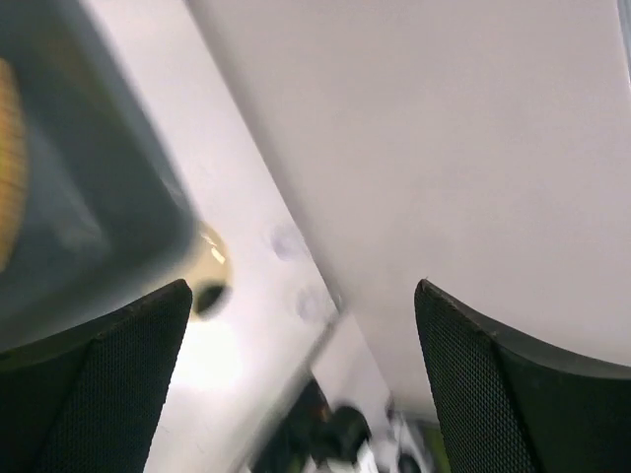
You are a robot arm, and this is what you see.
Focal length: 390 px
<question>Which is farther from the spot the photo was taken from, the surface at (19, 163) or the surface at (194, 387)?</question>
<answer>surface at (194, 387)</answer>
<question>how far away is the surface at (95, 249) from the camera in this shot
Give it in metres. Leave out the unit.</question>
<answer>0.455</answer>
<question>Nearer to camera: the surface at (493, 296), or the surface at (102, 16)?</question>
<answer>surface at (102, 16)</answer>
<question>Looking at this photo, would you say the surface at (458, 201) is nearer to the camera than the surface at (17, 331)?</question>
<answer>no</answer>
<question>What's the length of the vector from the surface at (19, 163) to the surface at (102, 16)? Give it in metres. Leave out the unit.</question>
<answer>0.248</answer>
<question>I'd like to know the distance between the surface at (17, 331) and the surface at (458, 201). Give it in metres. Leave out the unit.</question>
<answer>0.594</answer>
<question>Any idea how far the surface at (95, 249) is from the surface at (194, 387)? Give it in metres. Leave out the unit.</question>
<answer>0.233</answer>
